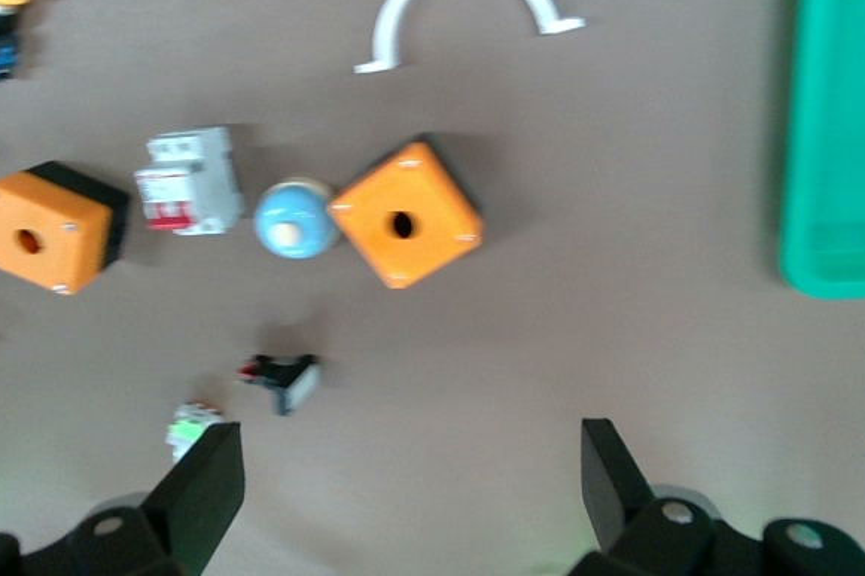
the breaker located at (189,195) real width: 7.0 centimetres.
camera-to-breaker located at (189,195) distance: 40.6 centimetres.
